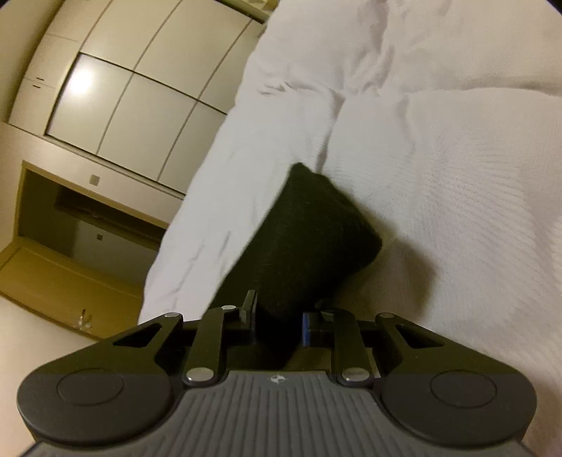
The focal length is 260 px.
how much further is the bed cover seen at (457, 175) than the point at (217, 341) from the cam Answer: 4.9 centimeters.
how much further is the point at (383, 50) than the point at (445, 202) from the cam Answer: 9.8 centimeters.
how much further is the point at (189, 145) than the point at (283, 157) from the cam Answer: 137.7 centimeters.
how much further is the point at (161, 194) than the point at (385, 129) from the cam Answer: 156.9 centimeters.
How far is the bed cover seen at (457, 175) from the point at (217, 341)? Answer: 14.7 centimeters.
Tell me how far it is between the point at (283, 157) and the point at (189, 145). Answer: 165.5 centimeters.
